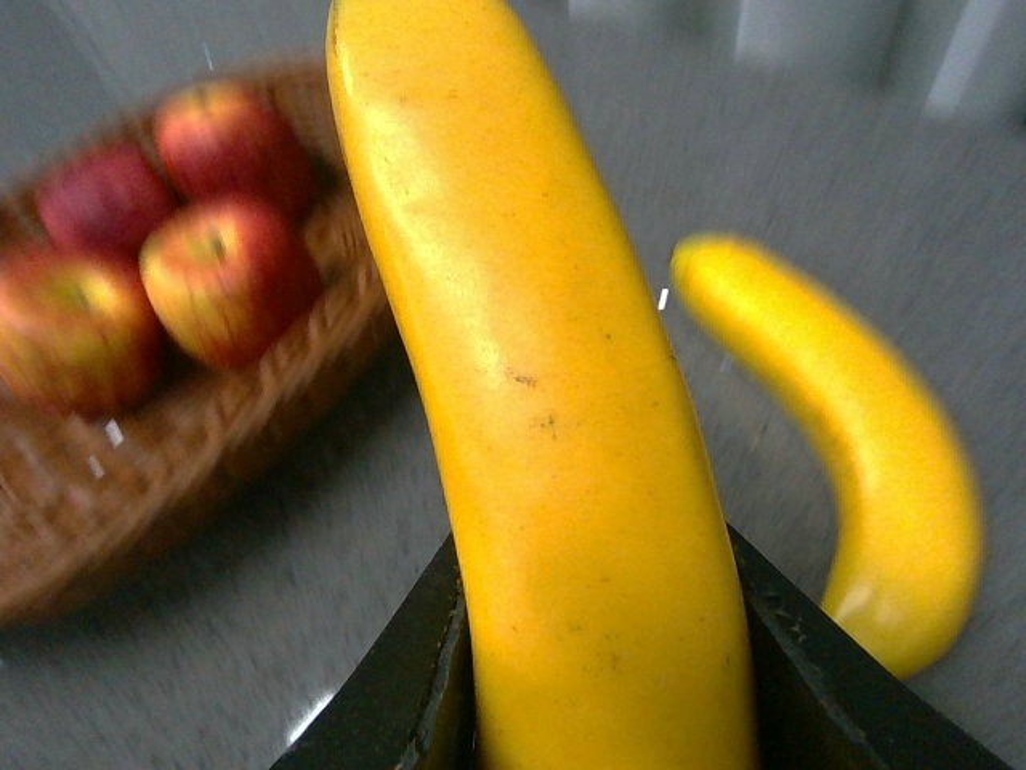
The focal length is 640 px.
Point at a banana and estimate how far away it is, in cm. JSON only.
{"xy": [603, 589], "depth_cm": 6.7}
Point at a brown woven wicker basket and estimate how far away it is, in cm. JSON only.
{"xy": [209, 445], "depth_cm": 22.1}
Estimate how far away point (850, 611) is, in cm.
18.6
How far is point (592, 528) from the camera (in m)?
0.069
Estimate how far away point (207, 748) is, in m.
0.222
